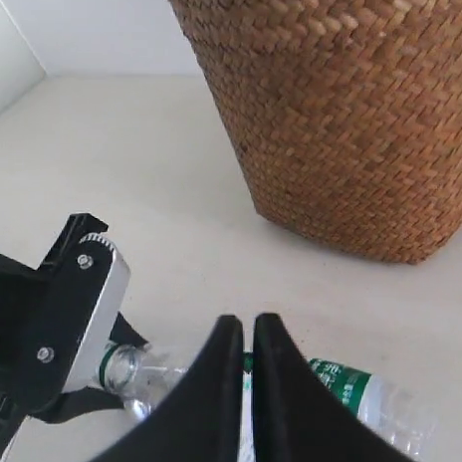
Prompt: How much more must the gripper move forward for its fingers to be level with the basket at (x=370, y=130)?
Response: 6.8 in

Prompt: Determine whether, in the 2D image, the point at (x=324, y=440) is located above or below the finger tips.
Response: Below

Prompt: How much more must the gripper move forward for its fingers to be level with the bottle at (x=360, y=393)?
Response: 4.1 in

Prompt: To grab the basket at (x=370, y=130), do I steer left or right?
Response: Right

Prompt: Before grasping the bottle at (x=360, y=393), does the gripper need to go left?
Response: No

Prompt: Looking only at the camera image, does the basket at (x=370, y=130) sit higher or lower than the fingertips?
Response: Higher

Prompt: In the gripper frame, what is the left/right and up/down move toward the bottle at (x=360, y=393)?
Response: 2.3 in to the right / 4.0 in down

